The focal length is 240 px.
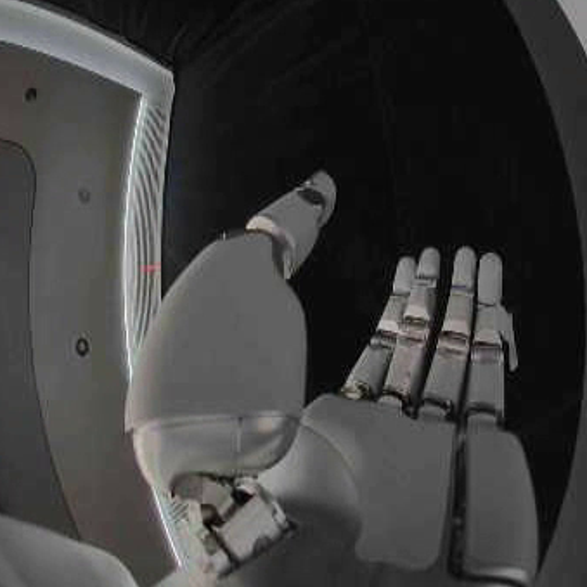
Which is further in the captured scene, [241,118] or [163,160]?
[163,160]

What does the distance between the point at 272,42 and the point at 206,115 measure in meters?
0.47

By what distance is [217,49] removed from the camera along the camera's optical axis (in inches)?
42.03

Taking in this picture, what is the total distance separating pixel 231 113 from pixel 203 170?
0.26 m

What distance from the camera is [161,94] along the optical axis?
51.65 inches

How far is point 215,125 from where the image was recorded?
102.6 cm

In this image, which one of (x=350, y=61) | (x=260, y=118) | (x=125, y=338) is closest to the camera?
(x=350, y=61)

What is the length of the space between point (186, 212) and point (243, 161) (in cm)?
45.9

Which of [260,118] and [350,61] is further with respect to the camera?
[260,118]

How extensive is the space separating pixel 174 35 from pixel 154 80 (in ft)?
0.93

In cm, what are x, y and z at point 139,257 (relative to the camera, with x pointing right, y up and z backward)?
(-93.0, 14.9, -126.7)

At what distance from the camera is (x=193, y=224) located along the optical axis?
3.655ft

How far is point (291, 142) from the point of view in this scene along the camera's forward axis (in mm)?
748

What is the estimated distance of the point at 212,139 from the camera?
3.410ft

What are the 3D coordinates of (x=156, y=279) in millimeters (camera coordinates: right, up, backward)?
(-848, 50, -1349)

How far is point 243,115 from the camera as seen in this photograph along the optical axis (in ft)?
2.96

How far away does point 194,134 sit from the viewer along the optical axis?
1150 millimetres

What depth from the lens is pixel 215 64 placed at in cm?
106.6

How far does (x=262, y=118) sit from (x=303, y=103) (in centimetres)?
20.1

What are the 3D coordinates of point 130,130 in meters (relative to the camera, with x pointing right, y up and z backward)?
(-1.065, 0.770, -1.172)

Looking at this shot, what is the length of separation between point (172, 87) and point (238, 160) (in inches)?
43.85

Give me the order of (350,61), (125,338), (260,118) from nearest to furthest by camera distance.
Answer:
(350,61)
(260,118)
(125,338)

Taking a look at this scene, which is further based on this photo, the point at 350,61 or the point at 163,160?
the point at 163,160
